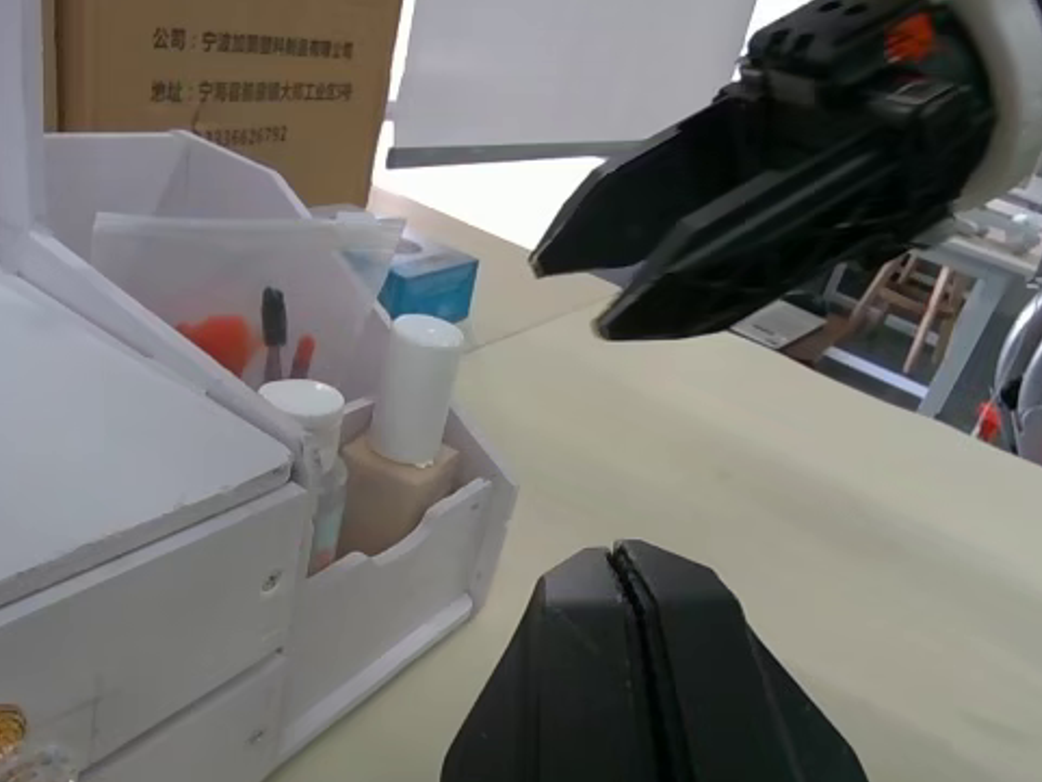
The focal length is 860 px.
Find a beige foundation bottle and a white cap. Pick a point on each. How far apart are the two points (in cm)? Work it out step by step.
Beige foundation bottle: pixel (399, 462), depth ≈ 28.6 cm
White cap: pixel (410, 410), depth ≈ 27.7 cm
Difference in the image plane ≈ 1.7 cm
Depth difference = 28.6 - 27.7 = 0.9 cm
Distance = √(difference in the image plane² + depth difference²) = √(1.7² + 0.9²) = 1.9 cm
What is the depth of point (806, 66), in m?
0.194
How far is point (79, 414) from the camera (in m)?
0.186
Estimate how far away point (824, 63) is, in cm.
18.9
